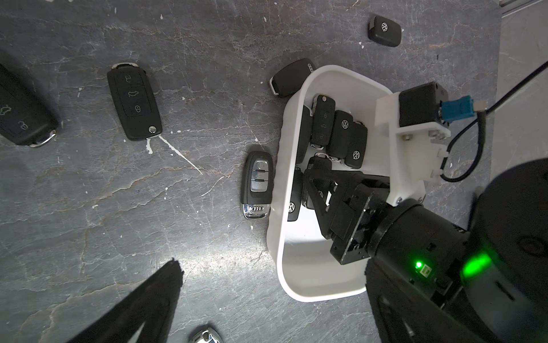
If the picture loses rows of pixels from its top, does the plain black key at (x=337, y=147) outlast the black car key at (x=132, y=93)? Yes.
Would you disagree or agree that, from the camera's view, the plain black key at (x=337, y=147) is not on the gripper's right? Disagree.
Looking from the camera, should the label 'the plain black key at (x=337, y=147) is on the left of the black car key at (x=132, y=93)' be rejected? Yes.
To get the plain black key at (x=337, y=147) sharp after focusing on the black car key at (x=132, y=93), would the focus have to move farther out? Yes.
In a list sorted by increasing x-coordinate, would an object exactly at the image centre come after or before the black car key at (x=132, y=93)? After.
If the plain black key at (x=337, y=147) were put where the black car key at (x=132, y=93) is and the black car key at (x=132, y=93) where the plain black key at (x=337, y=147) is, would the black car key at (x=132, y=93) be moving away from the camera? Yes.
